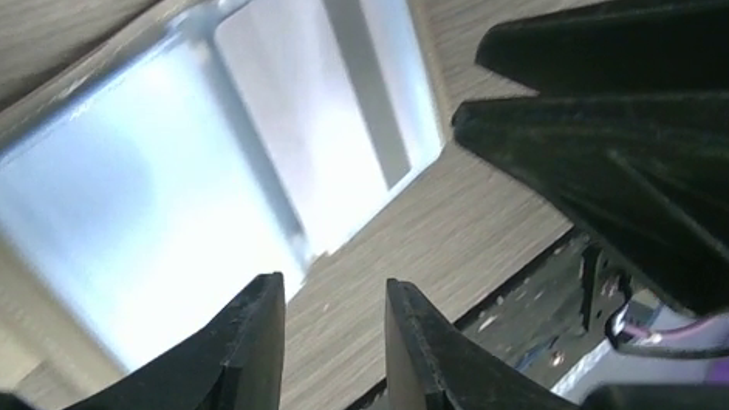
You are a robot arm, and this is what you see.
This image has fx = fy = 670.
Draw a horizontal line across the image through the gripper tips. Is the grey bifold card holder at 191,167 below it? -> no
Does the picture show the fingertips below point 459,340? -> no
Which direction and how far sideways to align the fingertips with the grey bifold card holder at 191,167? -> left 3.7 cm
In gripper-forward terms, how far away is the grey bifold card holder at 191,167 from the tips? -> 4.1 cm
